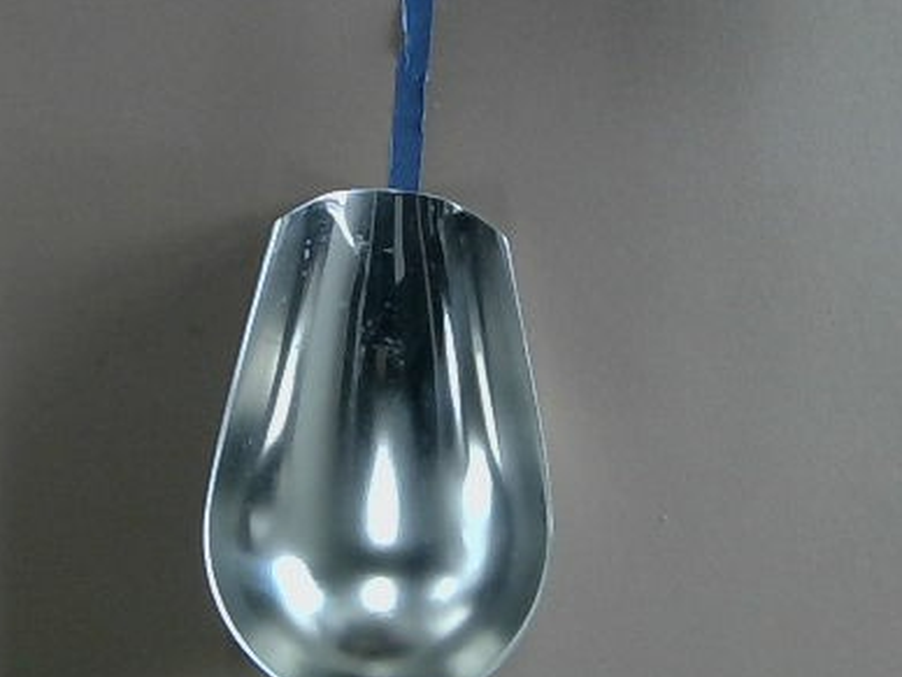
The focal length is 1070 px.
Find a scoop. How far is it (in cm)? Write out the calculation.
Position in the image: (380, 524)
Endpoints: (208, 502), (547, 502)
Size in pixels = 547 - 208 = 339 px
Physical size: about 10.1 cm
Depth = focal length * physical size / size in pixels = 1070 * 10.1 / 339 = 31.9 cm
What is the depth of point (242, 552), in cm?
30.8
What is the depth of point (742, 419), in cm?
33.8
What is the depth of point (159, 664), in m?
0.348
